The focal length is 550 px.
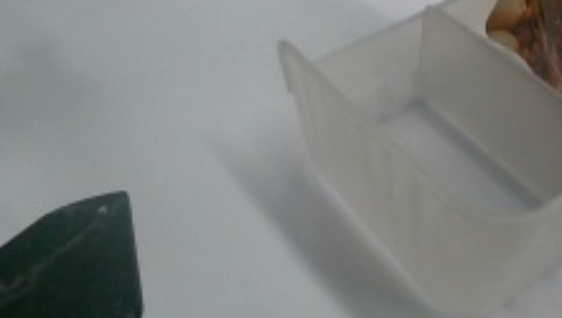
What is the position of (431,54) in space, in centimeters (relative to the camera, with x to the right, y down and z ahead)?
(8.2, -5.7, 29.6)

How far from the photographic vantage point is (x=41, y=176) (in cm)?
31.9

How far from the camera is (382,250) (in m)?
0.262

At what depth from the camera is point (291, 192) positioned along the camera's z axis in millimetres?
291

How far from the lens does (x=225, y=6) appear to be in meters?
0.407

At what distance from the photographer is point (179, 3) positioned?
1.360 feet

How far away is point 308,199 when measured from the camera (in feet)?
0.939

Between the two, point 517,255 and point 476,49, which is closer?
point 517,255

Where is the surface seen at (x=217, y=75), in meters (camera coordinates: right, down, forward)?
(-0.038, -0.052, 0.358)

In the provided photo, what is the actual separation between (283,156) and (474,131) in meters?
0.106

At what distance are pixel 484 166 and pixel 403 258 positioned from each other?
8.1 centimetres

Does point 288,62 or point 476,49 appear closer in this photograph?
point 288,62

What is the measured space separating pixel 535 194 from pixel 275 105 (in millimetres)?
156

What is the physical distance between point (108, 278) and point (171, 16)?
34.8cm

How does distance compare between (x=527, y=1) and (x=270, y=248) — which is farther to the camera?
(x=527, y=1)

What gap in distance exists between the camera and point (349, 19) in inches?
15.08

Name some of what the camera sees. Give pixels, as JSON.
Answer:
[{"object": "divided bin", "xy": [459, 189]}]

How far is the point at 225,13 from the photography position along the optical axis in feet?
1.316
